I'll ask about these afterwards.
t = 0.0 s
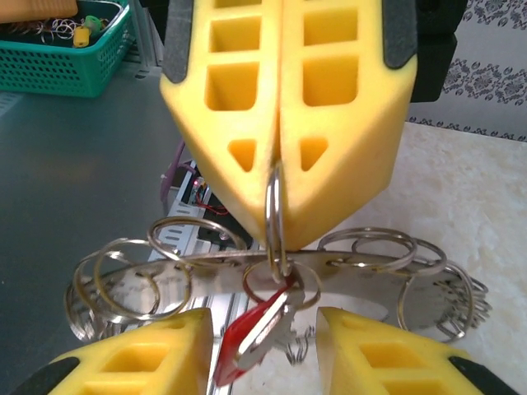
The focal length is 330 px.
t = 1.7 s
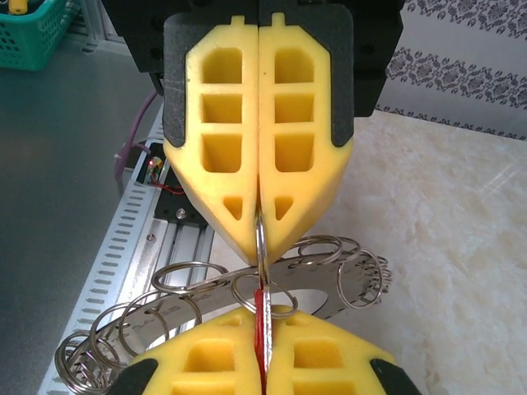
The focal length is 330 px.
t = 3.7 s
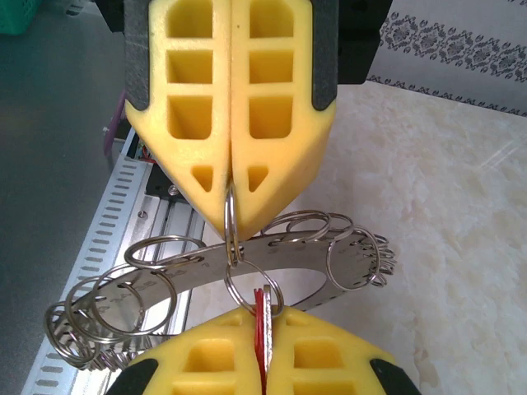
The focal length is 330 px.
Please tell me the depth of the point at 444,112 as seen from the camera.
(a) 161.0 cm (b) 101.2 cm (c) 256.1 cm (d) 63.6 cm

d

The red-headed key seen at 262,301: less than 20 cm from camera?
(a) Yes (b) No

a

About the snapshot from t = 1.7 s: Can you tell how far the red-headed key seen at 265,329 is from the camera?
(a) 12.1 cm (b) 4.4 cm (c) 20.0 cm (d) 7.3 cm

d

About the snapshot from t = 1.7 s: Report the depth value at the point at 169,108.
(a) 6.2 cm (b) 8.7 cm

b

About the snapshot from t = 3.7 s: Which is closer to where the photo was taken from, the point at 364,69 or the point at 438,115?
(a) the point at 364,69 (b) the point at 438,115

a

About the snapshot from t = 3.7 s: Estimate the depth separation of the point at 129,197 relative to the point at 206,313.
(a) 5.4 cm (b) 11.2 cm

a

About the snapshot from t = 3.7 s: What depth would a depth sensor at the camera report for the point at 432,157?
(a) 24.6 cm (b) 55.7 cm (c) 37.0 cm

b

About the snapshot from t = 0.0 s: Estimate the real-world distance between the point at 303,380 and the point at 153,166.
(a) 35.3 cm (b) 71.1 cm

a

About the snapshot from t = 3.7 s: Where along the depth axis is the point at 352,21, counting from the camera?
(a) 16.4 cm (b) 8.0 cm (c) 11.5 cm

c

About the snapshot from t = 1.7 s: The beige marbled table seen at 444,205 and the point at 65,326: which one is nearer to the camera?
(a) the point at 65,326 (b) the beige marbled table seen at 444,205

a

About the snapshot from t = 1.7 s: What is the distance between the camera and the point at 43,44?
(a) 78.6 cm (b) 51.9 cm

b

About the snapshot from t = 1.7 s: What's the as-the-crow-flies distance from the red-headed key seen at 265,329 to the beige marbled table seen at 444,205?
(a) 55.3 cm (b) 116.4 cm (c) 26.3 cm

a

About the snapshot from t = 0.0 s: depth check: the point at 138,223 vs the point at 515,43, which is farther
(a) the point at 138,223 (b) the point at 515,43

b

